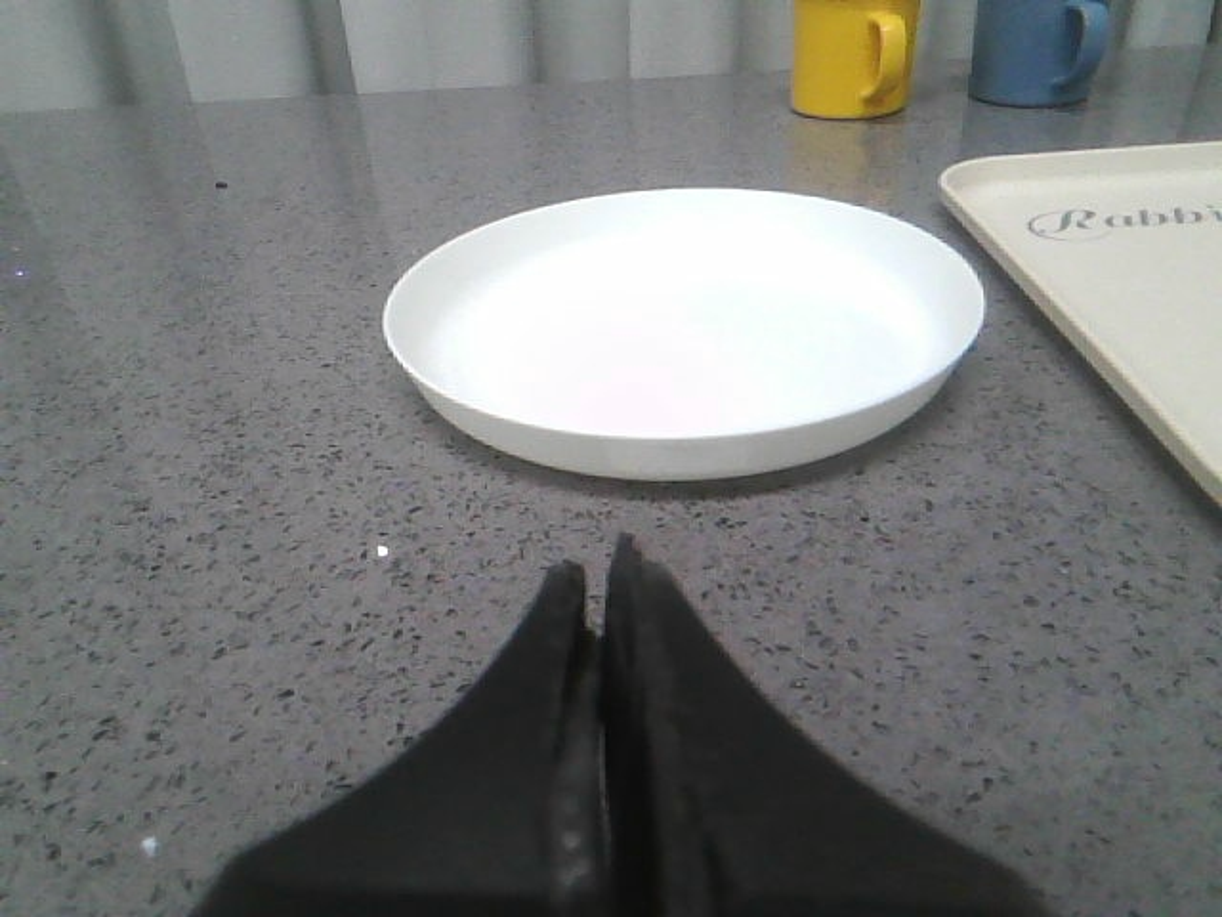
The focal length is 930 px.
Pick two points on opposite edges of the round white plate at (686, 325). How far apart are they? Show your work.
True span ≈ 16.8 cm
Opposite edges: (384, 335), (978, 335)
Apparent span = 978 − 384 = 594 px
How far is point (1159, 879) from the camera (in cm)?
14.2
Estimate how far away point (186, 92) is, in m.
0.69
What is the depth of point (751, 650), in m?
0.19
